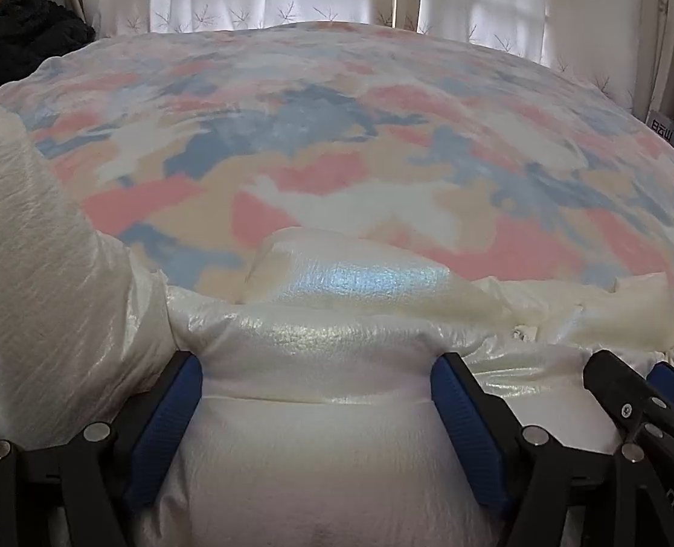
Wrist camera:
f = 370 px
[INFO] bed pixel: column 345, row 144
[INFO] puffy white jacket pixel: column 314, row 458
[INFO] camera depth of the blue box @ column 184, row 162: not found
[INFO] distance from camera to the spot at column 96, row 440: 6.3 cm
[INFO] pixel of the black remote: black remote not visible
